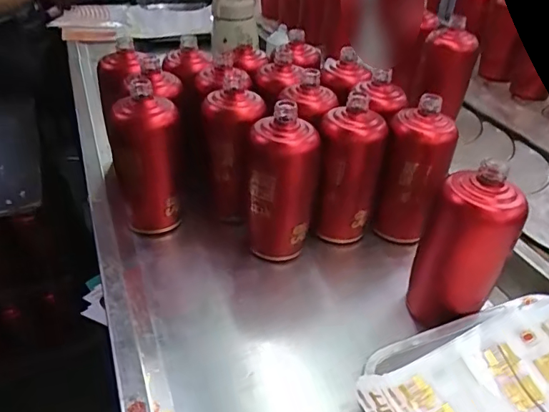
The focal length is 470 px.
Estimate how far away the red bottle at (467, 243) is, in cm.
47.3
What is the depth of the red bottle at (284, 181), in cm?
55.0
